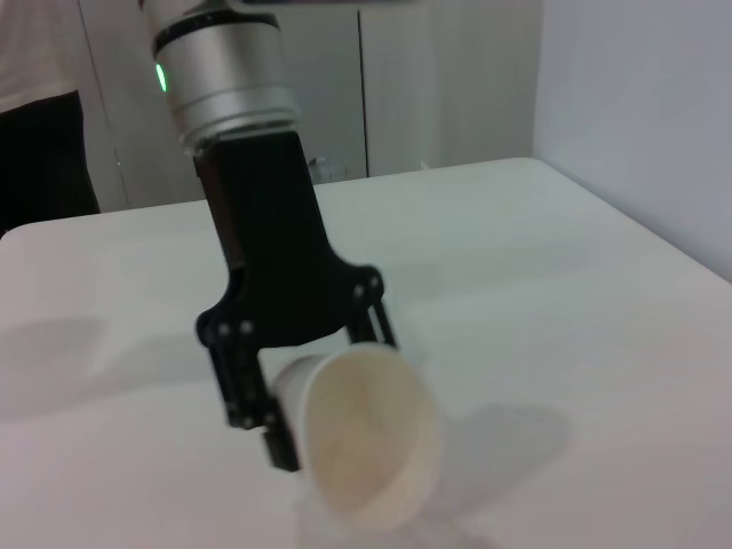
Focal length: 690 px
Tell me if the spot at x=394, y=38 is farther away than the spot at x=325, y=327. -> Yes
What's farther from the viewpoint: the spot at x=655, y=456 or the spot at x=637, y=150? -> spot at x=637, y=150
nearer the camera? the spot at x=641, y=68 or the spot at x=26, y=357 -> spot at x=26, y=357
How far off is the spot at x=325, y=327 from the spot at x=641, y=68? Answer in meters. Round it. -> 0.49
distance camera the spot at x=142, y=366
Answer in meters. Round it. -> 0.49
